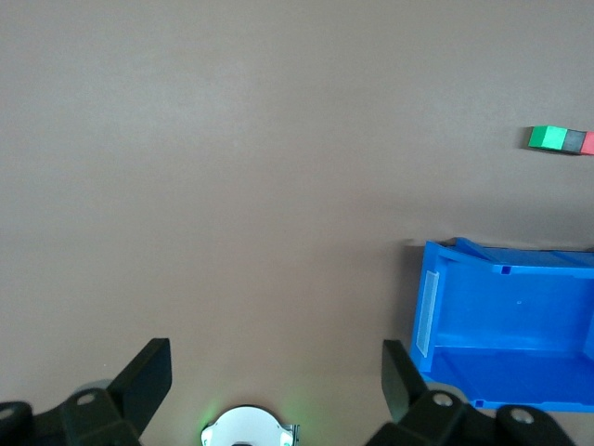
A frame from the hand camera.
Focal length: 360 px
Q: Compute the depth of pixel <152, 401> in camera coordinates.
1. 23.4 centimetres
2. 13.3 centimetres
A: 2. 13.3 centimetres
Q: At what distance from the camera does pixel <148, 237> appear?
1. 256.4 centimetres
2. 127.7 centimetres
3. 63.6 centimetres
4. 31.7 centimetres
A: 3. 63.6 centimetres
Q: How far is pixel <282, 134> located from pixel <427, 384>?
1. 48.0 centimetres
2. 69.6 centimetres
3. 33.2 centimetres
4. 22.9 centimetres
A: 1. 48.0 centimetres
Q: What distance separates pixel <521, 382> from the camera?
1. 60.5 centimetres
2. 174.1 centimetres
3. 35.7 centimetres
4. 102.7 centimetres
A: 1. 60.5 centimetres
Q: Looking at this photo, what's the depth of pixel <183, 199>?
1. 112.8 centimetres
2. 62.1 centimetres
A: 2. 62.1 centimetres
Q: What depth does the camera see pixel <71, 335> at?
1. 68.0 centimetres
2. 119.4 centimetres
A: 1. 68.0 centimetres
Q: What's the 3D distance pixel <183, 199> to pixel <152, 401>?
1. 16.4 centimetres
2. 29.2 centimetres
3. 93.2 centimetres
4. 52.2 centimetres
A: 4. 52.2 centimetres
